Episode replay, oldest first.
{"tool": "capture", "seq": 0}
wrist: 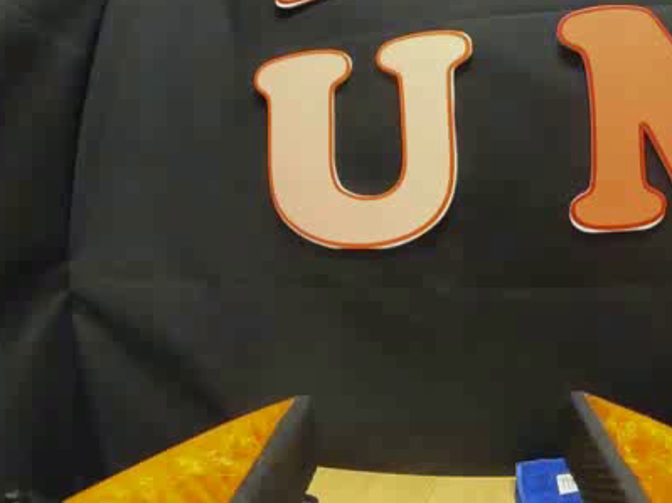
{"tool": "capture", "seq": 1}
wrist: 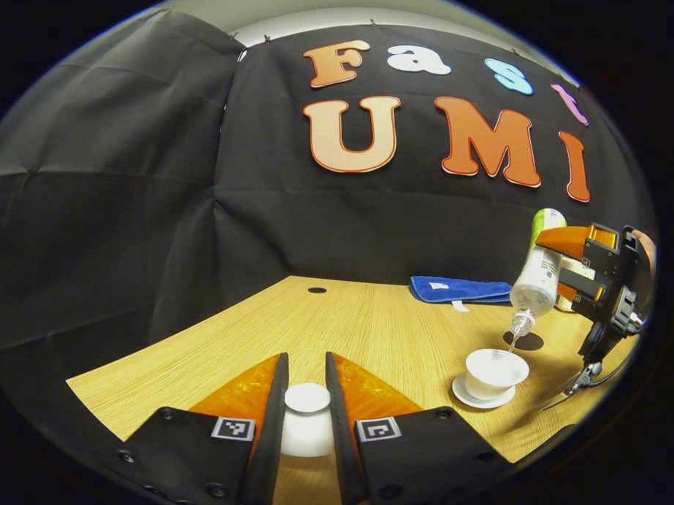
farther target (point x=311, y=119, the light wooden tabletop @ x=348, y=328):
Point x=311, y=119.
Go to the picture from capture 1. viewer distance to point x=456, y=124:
568 millimetres.
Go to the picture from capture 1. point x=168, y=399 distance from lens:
155 millimetres.
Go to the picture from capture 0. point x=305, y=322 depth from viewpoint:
758 millimetres.
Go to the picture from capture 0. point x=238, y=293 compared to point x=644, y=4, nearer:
Point x=644, y=4.
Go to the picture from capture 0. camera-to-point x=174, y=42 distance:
813 millimetres.
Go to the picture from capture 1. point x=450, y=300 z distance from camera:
588 millimetres.
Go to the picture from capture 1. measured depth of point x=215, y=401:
74 millimetres.
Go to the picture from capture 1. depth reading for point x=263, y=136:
722 millimetres.
